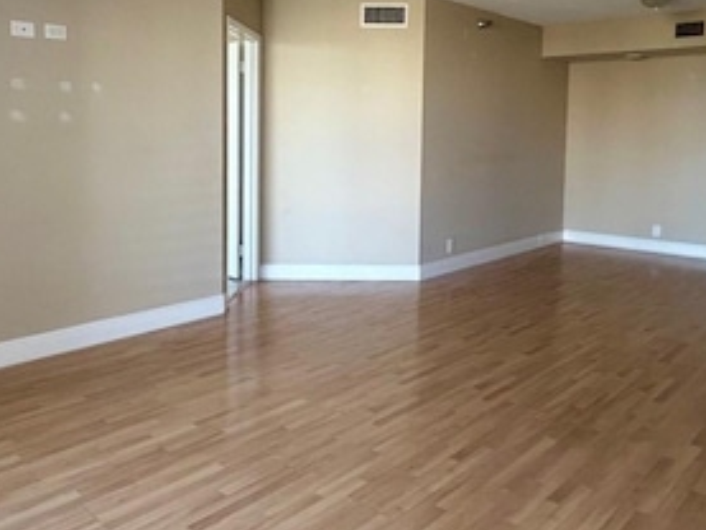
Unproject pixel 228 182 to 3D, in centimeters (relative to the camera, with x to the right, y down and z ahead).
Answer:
(-106, -71, 523)

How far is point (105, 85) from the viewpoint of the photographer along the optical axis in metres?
3.79

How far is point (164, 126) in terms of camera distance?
4168 millimetres

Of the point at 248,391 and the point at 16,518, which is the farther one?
the point at 248,391

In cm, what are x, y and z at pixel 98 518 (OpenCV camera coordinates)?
(-90, 86, 228)

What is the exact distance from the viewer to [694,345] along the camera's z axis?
4522 mm

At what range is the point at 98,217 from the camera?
3906mm

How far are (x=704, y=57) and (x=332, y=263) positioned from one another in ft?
15.4

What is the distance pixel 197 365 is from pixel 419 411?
1302 millimetres

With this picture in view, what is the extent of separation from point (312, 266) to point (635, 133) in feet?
14.3

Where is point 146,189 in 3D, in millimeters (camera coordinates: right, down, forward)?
(-1395, -517, 4152)

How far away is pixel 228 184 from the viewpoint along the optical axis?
523 centimetres

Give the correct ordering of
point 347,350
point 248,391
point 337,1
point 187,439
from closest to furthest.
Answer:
point 187,439
point 248,391
point 347,350
point 337,1

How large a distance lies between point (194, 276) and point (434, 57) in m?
2.94

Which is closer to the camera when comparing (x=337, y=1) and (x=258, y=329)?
(x=258, y=329)

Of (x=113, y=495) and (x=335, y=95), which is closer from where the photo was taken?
(x=113, y=495)

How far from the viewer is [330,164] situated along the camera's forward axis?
573 cm

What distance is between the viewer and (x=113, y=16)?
375 cm

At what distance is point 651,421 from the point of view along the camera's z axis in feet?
10.9

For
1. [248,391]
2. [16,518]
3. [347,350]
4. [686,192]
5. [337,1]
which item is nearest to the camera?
[16,518]

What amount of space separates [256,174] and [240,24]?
4.30ft

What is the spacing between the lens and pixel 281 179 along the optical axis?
18.7 feet

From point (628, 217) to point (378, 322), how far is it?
4556 mm
